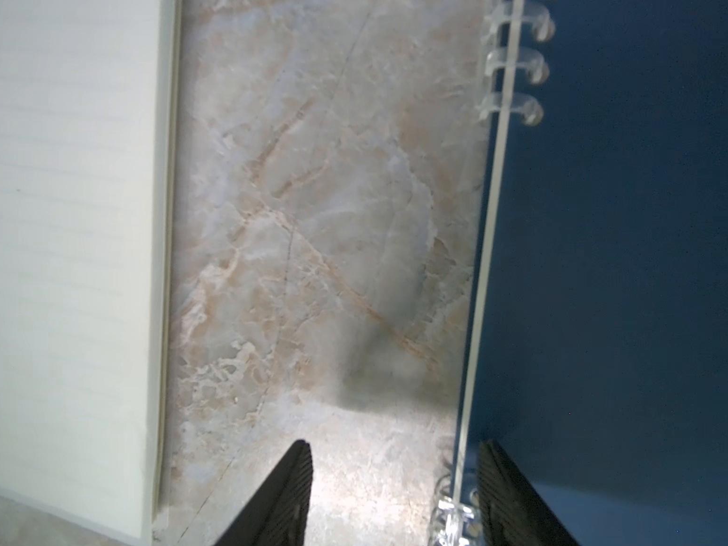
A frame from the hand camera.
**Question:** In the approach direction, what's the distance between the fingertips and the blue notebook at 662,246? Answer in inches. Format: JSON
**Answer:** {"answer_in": 0.7}

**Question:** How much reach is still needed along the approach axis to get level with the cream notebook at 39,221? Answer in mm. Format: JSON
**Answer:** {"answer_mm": 53}

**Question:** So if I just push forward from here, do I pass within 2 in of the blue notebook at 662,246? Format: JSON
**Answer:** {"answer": false}

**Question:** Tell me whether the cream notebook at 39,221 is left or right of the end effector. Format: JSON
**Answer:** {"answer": "left"}

